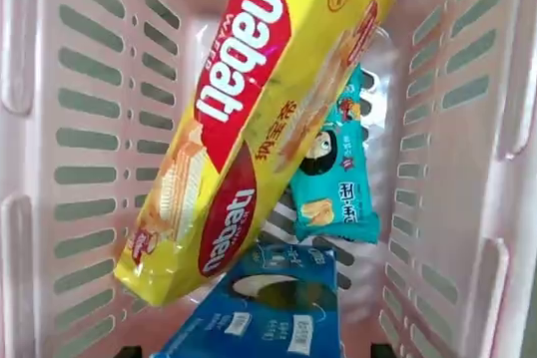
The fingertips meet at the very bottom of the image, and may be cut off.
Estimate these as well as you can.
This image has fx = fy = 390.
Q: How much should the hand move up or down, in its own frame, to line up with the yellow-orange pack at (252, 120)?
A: Up by 9.3 centimeters.
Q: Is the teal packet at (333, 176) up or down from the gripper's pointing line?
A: Up.
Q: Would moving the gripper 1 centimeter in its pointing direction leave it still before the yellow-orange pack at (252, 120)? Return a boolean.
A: True
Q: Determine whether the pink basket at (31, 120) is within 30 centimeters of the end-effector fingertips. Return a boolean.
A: True
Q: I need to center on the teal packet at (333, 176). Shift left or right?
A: Right.
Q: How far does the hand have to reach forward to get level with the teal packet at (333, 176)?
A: About 9.4 centimeters.
